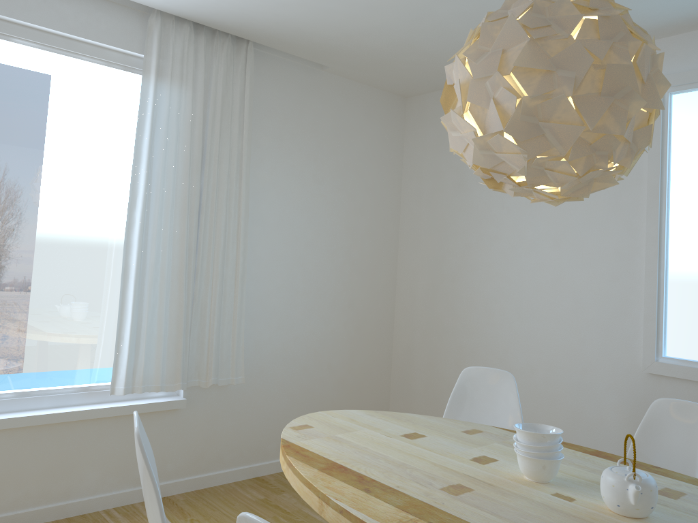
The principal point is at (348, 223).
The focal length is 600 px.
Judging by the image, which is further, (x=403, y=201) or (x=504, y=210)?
(x=403, y=201)

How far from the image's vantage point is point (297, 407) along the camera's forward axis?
13.2ft

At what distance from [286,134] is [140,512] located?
2.36 meters

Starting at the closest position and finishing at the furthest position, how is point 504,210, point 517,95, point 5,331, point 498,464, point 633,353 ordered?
point 517,95 < point 498,464 < point 5,331 < point 633,353 < point 504,210

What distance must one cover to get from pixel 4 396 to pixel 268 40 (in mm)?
2417

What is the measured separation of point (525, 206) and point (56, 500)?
311cm

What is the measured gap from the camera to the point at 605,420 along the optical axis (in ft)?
10.9

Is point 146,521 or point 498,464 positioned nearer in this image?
point 498,464

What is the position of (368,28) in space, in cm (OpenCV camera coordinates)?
(11, -110, 341)

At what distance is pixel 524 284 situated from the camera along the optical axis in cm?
380

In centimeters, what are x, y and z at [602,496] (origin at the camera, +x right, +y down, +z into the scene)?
(71, 77, 169)

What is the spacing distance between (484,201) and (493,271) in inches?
18.8

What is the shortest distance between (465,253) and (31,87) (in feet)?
9.22

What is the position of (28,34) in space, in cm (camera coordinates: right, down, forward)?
(-161, -95, 303)

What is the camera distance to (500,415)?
2904mm

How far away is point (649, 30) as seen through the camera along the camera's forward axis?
3.21 metres

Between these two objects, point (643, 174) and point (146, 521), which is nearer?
point (146, 521)

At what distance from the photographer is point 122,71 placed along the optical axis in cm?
338

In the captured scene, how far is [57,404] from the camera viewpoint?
3.10 m

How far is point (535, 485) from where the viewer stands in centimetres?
185

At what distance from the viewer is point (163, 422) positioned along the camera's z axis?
341 centimetres

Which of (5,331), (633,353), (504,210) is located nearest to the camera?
(5,331)

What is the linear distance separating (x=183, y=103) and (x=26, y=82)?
2.57 feet
